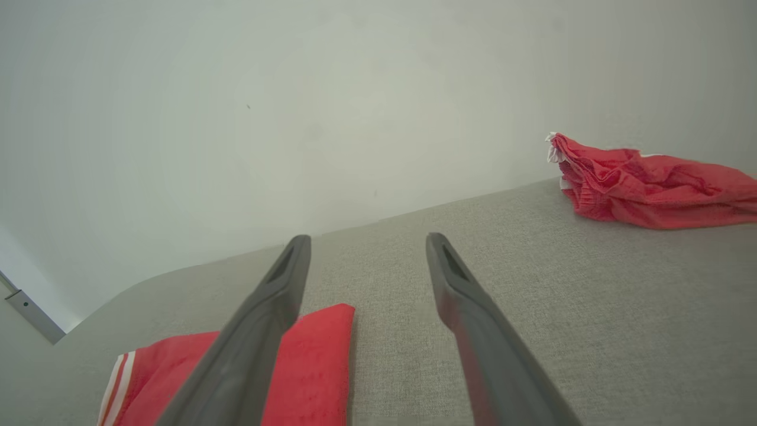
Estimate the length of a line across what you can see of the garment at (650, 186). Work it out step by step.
Actual size: about 6.8 cm
Endpoints: (643, 226), (657, 155)
Apparent size = sqrt((657 - 643)^2 + (226 - 155)^2) = 72 px
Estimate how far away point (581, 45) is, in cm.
48.0
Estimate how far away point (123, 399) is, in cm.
23.7
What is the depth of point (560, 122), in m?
0.535
